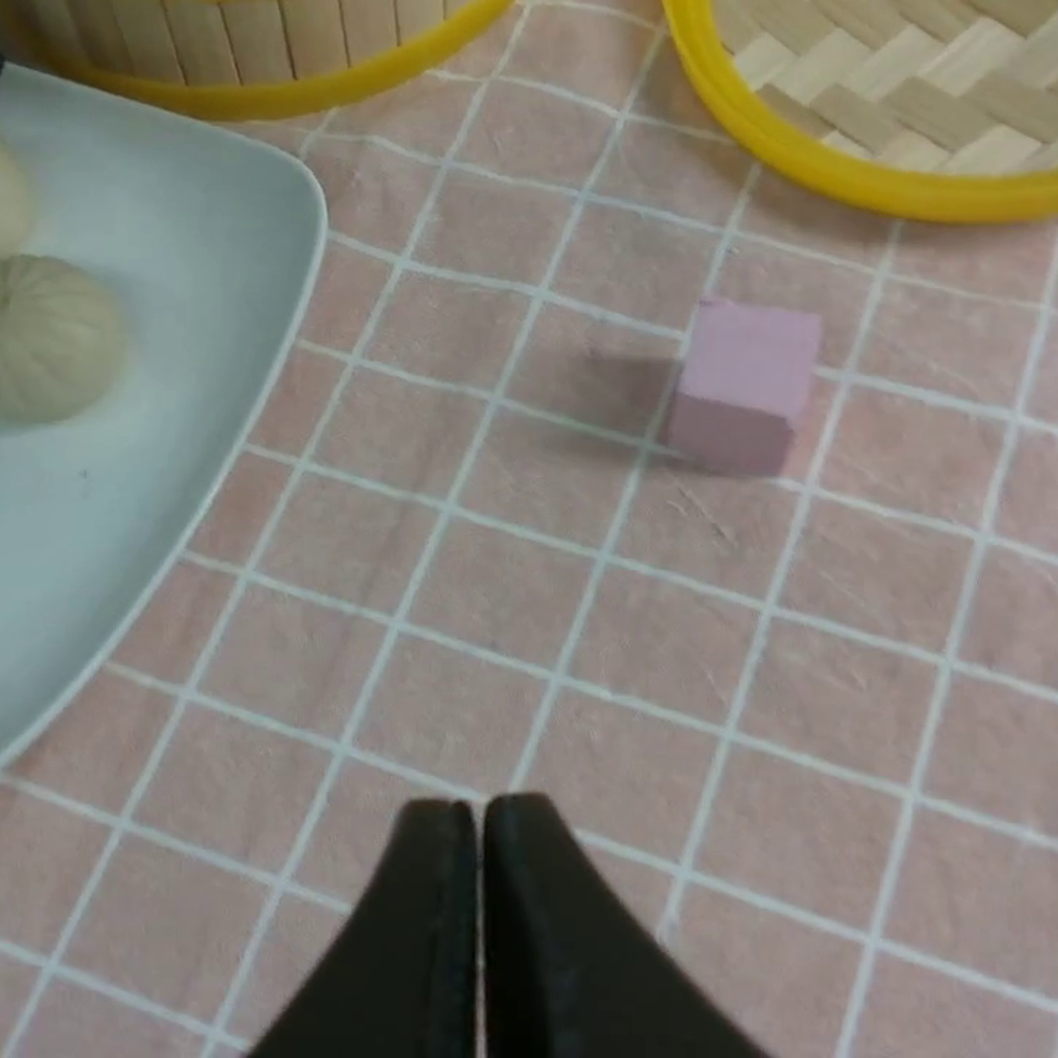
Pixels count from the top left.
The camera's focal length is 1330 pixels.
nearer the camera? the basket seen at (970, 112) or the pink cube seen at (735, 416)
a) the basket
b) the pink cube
b)
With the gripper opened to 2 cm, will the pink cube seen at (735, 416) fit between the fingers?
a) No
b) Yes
a)
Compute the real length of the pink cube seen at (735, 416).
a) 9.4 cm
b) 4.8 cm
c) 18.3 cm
b)
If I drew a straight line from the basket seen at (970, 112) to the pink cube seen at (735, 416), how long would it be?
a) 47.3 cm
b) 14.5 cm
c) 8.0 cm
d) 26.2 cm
b)
